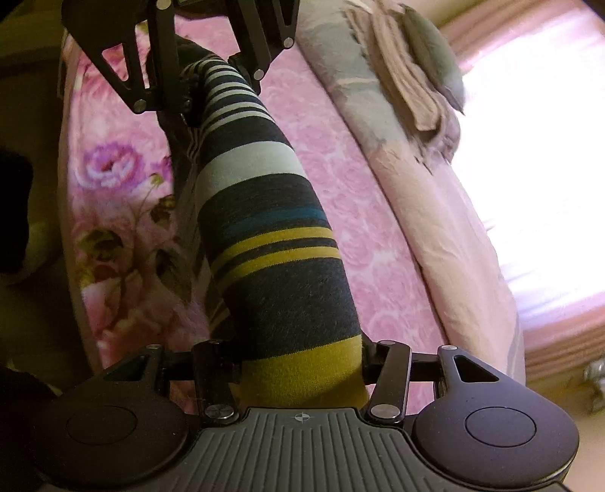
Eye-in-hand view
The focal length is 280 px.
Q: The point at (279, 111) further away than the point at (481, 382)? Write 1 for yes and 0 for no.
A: 1
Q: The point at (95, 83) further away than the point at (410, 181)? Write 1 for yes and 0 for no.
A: 0
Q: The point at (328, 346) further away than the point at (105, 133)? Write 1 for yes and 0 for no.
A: 0
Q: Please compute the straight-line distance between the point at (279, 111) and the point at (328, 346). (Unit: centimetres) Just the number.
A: 67.3
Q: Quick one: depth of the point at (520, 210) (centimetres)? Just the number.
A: 139.7
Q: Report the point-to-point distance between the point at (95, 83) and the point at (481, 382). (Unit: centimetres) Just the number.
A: 59.3
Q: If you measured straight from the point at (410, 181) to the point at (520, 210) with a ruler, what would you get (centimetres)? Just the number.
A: 134.5
